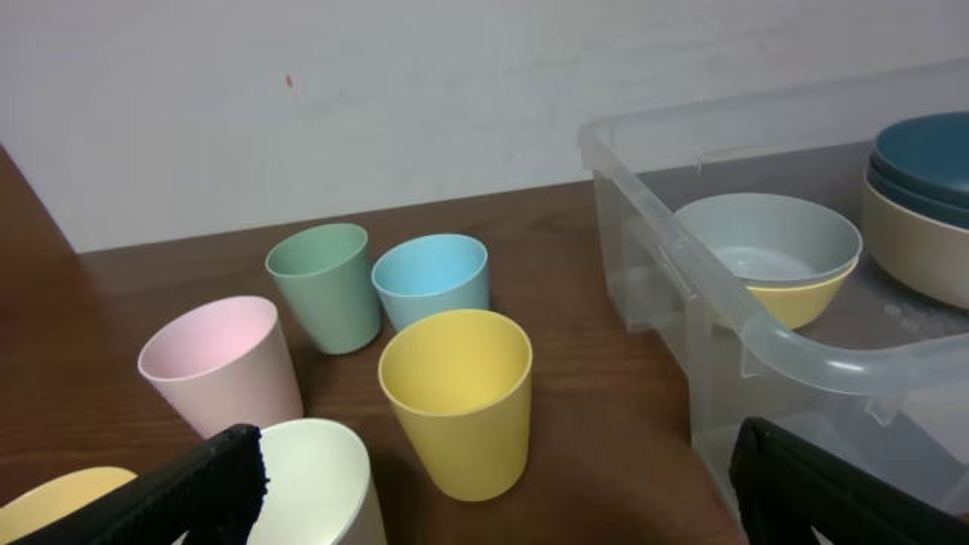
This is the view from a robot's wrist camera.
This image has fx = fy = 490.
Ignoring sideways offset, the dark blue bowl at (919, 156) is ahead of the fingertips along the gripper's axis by 259 mm.
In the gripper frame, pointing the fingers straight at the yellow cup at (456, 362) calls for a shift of 18 mm left and 99 mm down.
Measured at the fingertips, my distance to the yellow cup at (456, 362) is 191 mm.
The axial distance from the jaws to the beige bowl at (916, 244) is 212 mm.
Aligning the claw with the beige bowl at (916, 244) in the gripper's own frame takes 269 mm right and 46 mm down.
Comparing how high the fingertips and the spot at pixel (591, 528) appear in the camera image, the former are higher.
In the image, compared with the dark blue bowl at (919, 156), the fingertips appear lower.
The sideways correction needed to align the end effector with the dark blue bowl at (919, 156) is 290 mm right.
